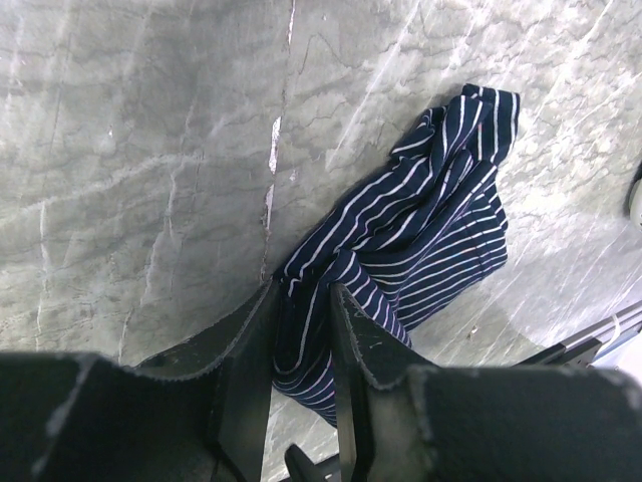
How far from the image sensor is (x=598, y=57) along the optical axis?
7.98 inches

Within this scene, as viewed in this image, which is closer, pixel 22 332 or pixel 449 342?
pixel 22 332

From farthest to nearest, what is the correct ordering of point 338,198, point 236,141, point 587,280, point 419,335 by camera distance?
point 587,280
point 419,335
point 338,198
point 236,141

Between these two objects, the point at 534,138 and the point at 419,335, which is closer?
the point at 534,138

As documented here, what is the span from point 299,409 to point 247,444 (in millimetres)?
125

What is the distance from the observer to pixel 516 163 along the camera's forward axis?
208mm

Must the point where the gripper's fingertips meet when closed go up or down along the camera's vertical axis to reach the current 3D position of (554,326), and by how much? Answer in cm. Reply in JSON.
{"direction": "down", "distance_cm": 6.3}

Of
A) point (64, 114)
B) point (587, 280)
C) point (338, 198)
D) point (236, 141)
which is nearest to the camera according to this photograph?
point (64, 114)

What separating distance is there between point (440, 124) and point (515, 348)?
0.268 metres

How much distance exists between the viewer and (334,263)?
0.499 ft

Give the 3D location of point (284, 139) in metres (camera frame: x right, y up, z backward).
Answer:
(-0.012, 0.034, -0.130)

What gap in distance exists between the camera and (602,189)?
0.927 ft

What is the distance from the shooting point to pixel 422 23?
0.449 ft

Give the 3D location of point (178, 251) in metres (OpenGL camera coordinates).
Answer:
(-0.046, -0.003, -0.129)

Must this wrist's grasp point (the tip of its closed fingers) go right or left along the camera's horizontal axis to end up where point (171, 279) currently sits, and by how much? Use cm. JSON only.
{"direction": "left", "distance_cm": 4.4}

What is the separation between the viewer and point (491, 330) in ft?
0.976

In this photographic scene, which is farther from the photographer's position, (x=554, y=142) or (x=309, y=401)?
(x=554, y=142)

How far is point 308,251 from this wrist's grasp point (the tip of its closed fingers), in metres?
0.015

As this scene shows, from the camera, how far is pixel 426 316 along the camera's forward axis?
8.17 inches

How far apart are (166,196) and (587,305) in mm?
436

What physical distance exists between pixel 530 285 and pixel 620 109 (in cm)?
13.0

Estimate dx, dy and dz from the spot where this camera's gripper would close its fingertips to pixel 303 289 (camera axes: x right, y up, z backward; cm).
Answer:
(0.0, 0.0, -0.6)

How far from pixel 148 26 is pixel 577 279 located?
0.379 meters

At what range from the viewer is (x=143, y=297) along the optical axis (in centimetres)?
13.0

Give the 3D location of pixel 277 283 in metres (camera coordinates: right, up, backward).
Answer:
(-0.016, -0.015, -0.144)

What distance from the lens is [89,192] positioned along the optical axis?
0.106 m
